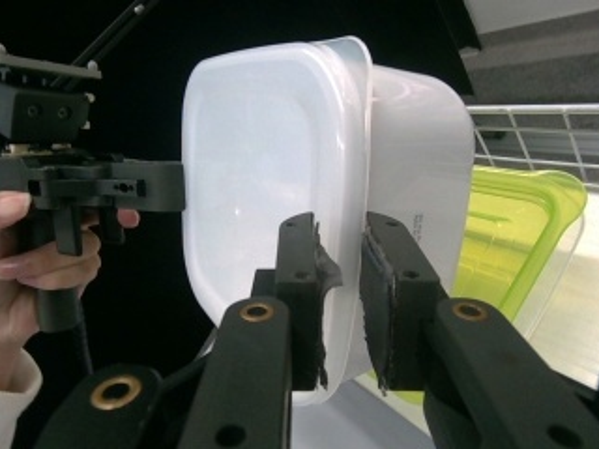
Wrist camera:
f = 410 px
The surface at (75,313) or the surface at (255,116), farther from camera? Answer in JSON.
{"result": "surface at (75,313)"}

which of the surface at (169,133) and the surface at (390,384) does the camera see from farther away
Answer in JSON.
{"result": "surface at (169,133)"}

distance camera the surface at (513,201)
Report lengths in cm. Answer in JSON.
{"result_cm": 17.7}

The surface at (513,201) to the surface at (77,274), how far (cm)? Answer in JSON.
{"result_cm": 24.6}

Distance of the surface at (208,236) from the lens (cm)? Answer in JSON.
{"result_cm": 19.1}

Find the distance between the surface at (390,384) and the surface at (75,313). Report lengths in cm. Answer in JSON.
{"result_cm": 24.3}

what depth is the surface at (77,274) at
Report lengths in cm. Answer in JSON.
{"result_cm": 25.1}

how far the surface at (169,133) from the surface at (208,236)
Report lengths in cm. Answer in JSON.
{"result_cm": 98.3}

